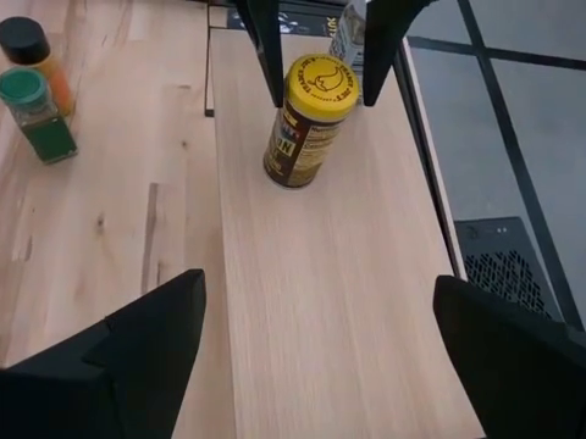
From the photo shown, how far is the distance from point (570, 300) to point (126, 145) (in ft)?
5.163

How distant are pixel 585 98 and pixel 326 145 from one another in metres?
2.198

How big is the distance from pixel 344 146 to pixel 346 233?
9.0 cm

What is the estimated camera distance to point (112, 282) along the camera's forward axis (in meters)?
0.424

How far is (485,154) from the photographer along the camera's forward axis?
1.624 metres

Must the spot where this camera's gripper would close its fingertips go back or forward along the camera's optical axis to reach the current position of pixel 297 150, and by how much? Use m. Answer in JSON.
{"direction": "forward", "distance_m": 0.185}

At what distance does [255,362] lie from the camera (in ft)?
0.923

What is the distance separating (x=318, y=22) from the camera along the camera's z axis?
2.057 ft

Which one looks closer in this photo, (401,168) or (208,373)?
(401,168)

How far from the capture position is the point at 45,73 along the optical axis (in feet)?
1.407

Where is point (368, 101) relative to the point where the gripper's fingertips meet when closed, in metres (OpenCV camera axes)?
(0.043, -0.100, 0.165)

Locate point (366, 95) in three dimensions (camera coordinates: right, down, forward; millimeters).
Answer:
(51, -85, 273)

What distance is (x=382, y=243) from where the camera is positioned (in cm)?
34.4

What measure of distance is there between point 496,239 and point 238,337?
610 millimetres

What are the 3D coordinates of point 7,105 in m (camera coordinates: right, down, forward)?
(-0.277, -0.111, 0.376)

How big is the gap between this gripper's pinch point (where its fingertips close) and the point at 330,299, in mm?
209

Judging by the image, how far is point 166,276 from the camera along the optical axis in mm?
439

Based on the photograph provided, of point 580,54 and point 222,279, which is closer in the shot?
point 222,279

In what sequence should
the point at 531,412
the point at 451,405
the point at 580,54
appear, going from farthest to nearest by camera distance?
the point at 580,54
the point at 451,405
the point at 531,412

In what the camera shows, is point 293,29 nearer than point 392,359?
No

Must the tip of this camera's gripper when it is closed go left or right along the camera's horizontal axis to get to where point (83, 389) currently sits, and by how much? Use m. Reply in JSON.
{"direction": "left", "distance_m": 0.036}

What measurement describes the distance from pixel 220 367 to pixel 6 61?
479 millimetres

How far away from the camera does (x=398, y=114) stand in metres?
0.412

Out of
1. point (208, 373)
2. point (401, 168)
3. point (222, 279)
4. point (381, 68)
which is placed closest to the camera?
point (381, 68)

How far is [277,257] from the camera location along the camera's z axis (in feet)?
1.042

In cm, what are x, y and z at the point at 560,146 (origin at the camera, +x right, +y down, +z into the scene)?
(117.2, -31.8, 174.4)

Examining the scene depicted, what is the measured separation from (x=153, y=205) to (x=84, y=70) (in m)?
0.225
